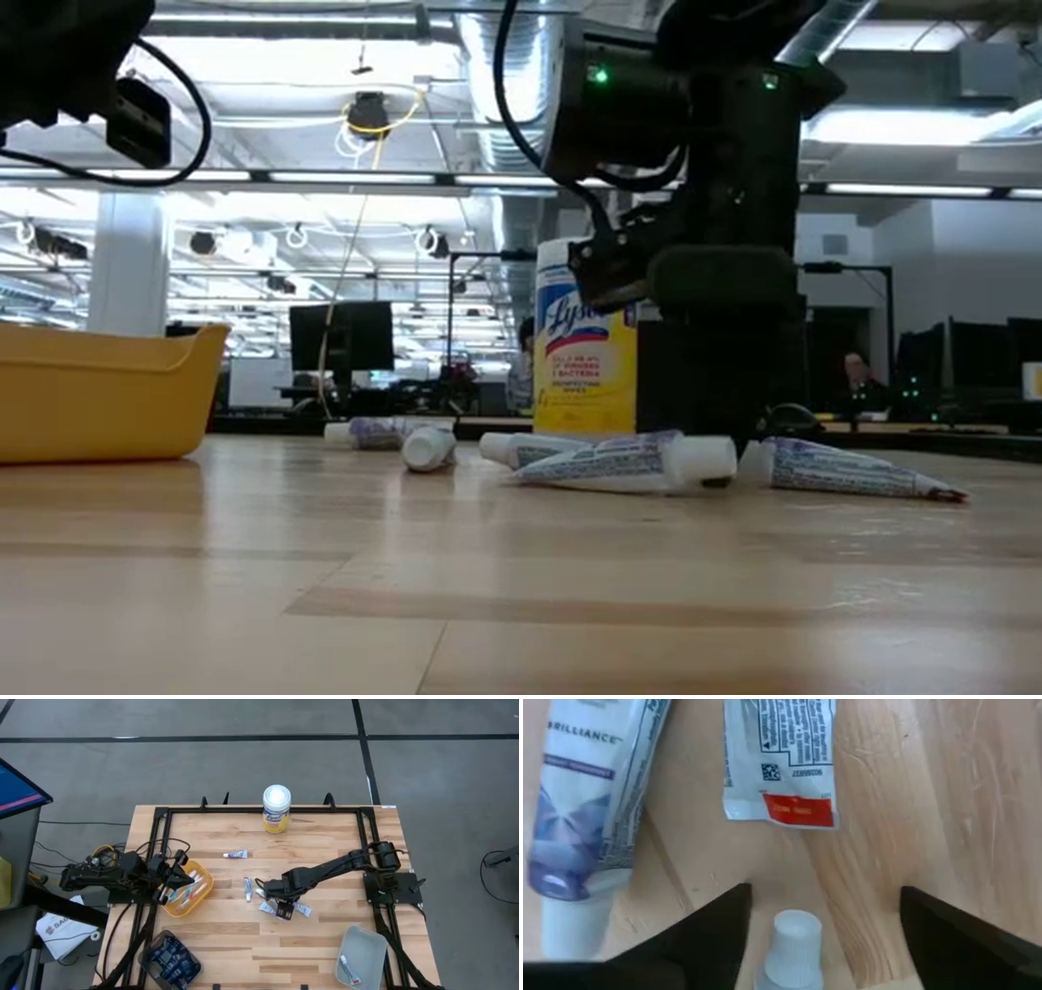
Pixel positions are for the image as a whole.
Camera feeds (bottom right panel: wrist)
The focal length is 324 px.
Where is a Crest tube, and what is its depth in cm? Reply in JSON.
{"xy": [602, 781], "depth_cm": 8.1}
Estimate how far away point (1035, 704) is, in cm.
9.4
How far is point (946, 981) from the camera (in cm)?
7.6
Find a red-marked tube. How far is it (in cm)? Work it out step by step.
Pixel: (778, 744)
Endpoints: (725, 745), (832, 746)
Size in the image = sqrt((832 - 725)^2 + (746 - 745)^2) = 107 px
Physical size: about 2.8 cm
Distance = focal length * physical size / size in the image = 324 * 2.8 / 107 = 8.5 cm
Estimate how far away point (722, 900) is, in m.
0.090
